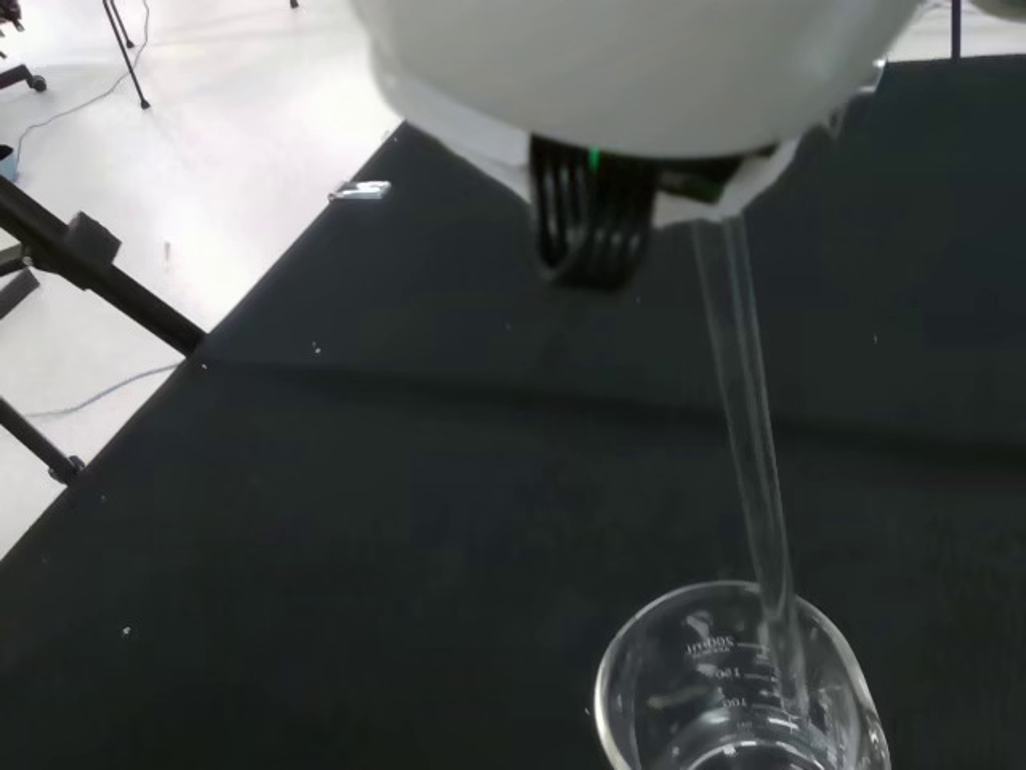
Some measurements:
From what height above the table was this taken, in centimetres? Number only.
32.9
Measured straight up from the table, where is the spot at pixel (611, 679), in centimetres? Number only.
9.5
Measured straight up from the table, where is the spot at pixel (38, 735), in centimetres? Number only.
0.0
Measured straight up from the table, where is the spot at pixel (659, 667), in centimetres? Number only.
7.6
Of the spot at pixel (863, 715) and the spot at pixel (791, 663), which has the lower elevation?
spot at pixel (791, 663)
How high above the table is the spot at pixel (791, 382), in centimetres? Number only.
0.0
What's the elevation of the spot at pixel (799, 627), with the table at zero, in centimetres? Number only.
9.0
